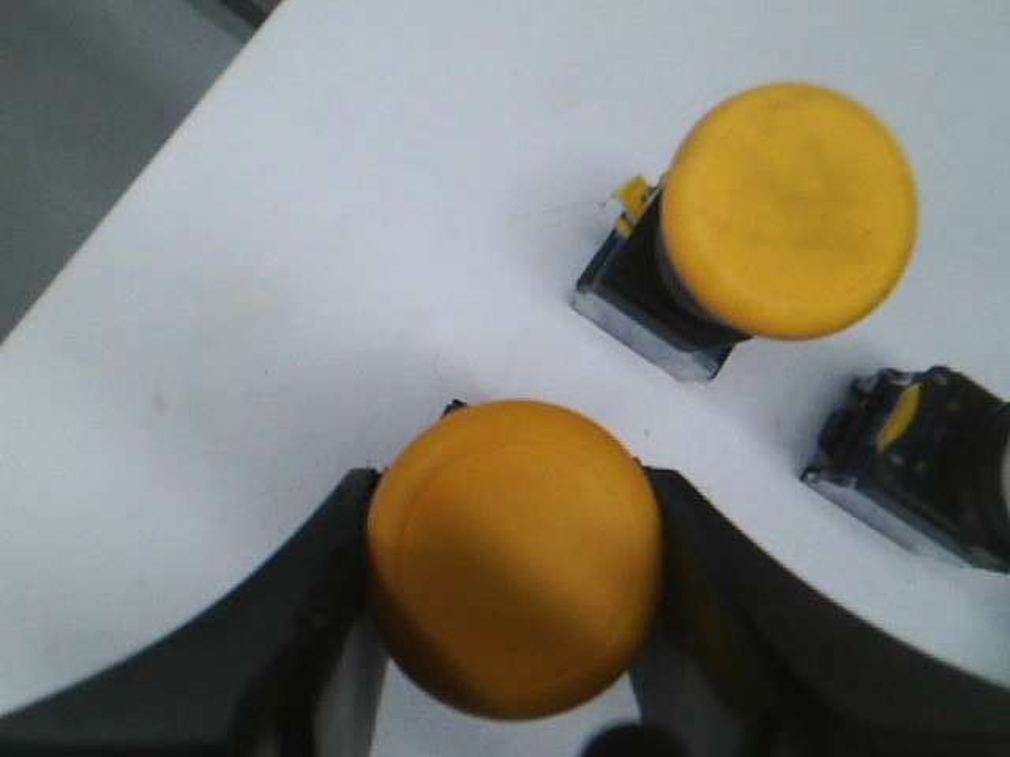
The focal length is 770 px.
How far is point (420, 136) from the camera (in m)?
0.187
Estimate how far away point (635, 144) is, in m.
0.192
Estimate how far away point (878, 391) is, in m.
0.172
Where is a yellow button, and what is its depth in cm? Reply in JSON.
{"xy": [513, 576], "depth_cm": 9.9}
